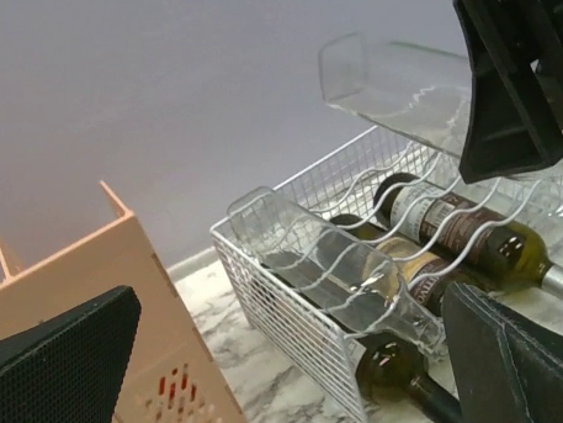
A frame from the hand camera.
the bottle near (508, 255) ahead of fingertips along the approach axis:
238 millimetres
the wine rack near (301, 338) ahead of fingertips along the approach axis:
155 millimetres
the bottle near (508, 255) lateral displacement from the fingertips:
201 millimetres to the right
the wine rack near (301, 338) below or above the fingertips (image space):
below
